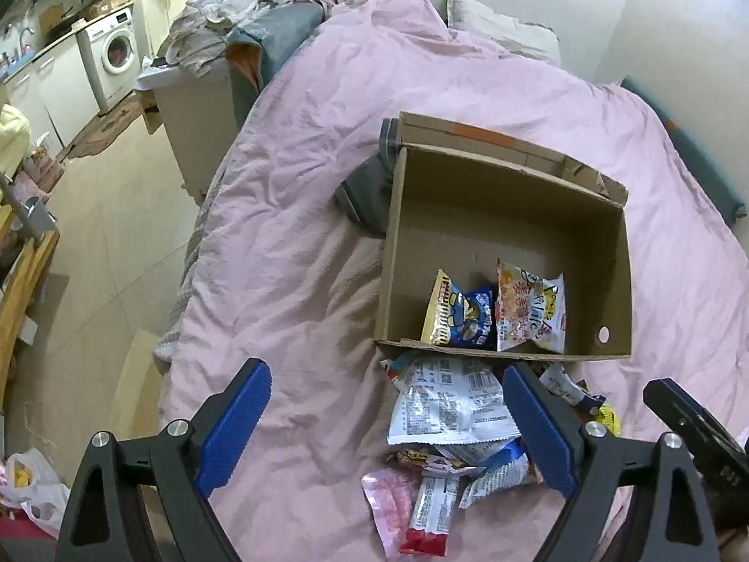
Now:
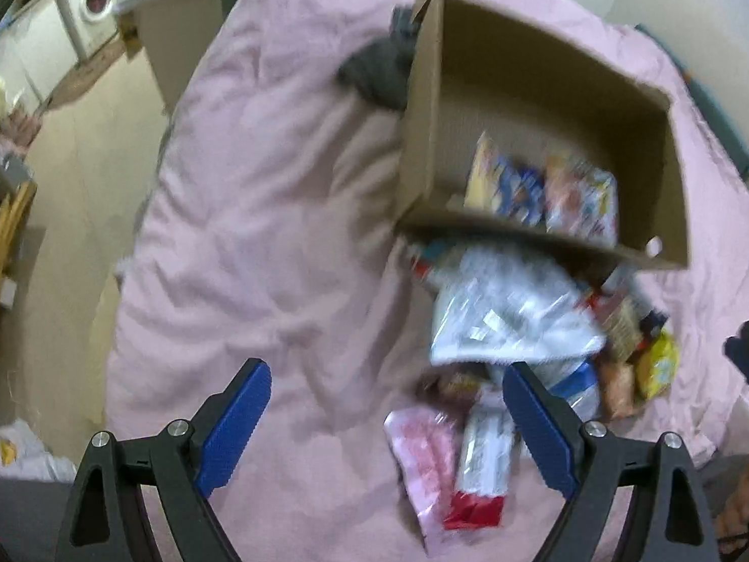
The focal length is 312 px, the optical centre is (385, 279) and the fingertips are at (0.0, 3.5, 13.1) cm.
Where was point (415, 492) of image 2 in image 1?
[381, 528]
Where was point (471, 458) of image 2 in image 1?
[421, 507]
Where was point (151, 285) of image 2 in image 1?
[196, 378]
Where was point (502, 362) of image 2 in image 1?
[439, 443]
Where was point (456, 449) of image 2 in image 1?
[412, 500]
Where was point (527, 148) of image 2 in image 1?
[486, 264]
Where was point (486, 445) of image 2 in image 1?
[433, 498]
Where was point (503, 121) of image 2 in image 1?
[467, 240]
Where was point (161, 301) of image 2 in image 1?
[205, 392]
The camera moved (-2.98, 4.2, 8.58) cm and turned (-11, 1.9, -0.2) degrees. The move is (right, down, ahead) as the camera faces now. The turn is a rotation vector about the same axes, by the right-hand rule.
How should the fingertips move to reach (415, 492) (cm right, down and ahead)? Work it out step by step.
Same point in image 1: (381, 528)
Lens distortion: too large to triangulate
Depth by eye ≈ 15.7 cm
Right of the camera ≈ 1.8 cm
Down from the camera ≈ 13.0 cm
From the fingertips = (right, down, depth) - fingertips = (1.8, 13.0, 15.7) - (0.0, 3.5, 13.1) = (1.8, 9.5, 2.6) cm
If I closed now, would that point be between the fingertips? no
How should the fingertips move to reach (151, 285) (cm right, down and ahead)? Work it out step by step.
Same point in image 1: (196, 378)
Lens distortion: too large to triangulate
Depth by eye ≈ 17.4 cm
Right of the camera ≈ -16.5 cm
Down from the camera ≈ 0.4 cm
From the fingertips = (right, down, depth) - fingertips = (-16.5, 0.4, 17.4) - (0.0, 3.5, 13.1) = (-16.5, -3.1, 4.3) cm
If I closed now, would that point be between the fingertips? no
